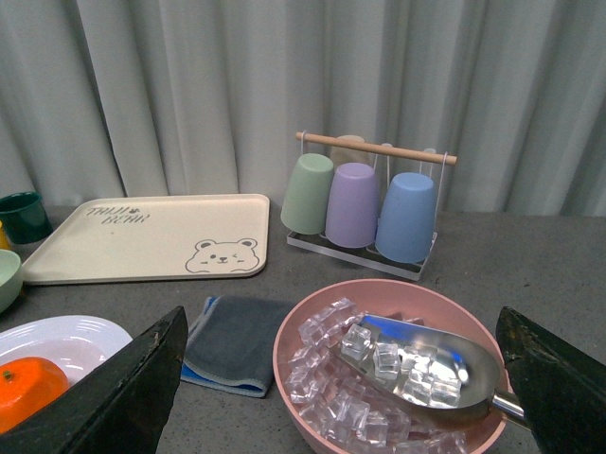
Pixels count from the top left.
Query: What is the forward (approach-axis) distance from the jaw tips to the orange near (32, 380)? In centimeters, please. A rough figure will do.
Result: 15 centimeters.
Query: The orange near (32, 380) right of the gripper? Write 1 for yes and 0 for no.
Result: 0
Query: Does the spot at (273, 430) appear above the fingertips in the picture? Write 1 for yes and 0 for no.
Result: 0.
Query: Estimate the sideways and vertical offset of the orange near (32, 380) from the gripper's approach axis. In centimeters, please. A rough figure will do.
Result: Left: 26 centimeters; down: 22 centimeters.
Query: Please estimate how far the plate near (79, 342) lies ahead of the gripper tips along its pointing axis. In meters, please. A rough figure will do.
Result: 0.24 meters.
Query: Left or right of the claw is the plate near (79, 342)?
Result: Left.
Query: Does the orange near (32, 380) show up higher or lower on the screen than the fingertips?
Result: Lower.
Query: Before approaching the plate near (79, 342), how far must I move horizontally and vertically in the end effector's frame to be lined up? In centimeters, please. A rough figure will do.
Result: Left: 27 centimeters; down: 26 centimeters.
